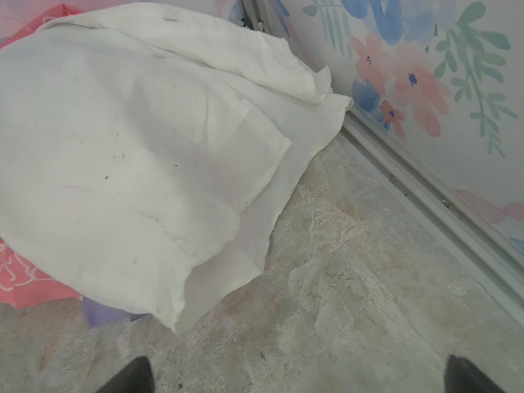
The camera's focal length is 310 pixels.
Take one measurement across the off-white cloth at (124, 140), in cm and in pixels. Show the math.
True span: about 26.0 cm
Edge pixels: (51, 276), (194, 12)
Apparent span = sqrt((194 - 51)^2 + (276 - 12)^2) = 300 px
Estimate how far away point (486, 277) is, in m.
0.276
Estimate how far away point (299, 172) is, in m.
0.352
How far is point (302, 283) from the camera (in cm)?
30.0
